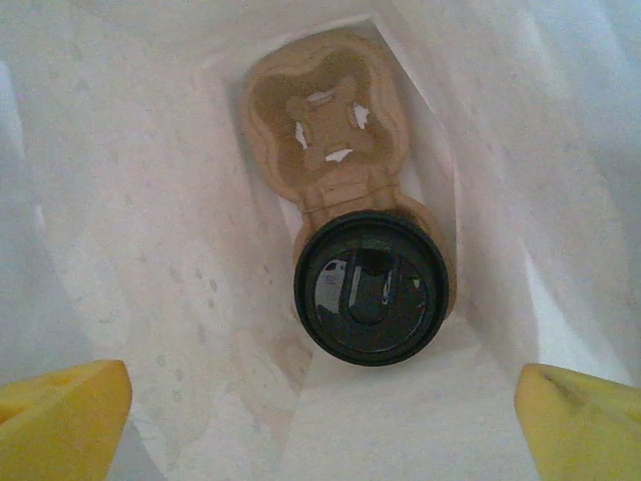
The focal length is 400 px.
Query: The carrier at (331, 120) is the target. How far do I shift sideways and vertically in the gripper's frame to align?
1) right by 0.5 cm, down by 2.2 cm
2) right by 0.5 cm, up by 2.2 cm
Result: 2
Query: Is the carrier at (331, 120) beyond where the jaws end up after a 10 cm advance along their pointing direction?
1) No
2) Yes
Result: 2
